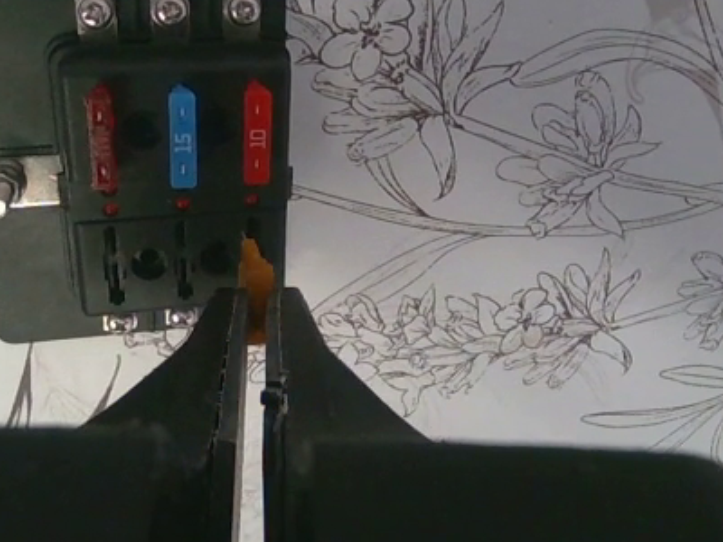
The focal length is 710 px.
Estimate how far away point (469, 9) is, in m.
0.167
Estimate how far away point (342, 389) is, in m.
0.091
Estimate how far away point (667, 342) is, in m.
0.226
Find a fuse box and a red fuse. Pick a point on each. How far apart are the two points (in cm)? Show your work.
Fuse box: pixel (123, 102), depth ≈ 13.8 cm
Red fuse: pixel (255, 102), depth ≈ 13.9 cm
Difference across the image ≈ 2.6 cm
Depth difference = 13.9 − 13.8 = 0.1 cm
Total distance = √(difference across the image² + depth difference²) = √(2.6² + 0.1²) = 2.6 cm
